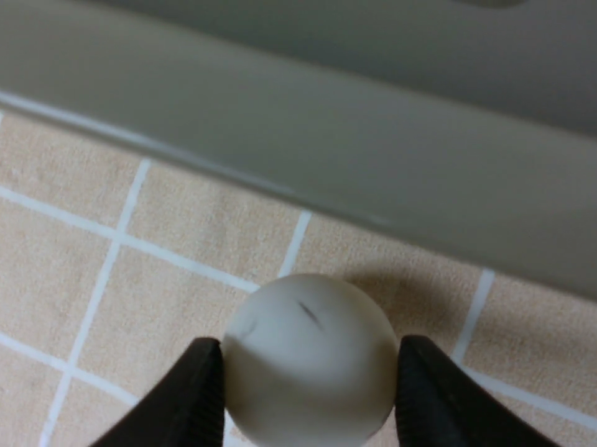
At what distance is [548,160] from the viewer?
0.05 m

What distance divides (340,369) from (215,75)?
0.07m

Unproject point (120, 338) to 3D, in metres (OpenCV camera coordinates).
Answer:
(-0.048, 0.031, 0.153)

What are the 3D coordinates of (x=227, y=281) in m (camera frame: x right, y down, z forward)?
(-0.019, 0.015, 0.149)

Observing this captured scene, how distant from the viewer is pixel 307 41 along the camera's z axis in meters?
0.15

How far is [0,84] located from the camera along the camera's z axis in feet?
0.20

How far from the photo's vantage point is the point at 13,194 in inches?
6.32

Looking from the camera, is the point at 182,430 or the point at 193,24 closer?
the point at 182,430

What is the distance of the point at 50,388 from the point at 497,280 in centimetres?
12.2

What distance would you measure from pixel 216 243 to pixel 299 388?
2.17 inches

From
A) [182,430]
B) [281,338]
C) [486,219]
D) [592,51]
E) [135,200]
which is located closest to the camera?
[486,219]

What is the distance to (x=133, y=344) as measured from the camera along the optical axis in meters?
0.15

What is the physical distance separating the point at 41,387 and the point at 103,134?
0.12 m

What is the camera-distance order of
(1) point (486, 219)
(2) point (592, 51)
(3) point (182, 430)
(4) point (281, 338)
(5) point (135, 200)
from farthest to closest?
(5) point (135, 200)
(2) point (592, 51)
(4) point (281, 338)
(3) point (182, 430)
(1) point (486, 219)

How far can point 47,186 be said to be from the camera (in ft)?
0.52

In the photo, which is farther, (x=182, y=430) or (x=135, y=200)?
(x=135, y=200)

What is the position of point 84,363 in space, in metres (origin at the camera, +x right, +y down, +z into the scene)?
(-0.059, 0.039, 0.154)

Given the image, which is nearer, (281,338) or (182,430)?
(182,430)

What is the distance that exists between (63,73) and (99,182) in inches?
3.98

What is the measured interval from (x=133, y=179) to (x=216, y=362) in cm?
6.9

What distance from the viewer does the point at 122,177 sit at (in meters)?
0.15

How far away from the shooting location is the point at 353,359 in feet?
0.36

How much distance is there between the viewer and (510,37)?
13.8cm
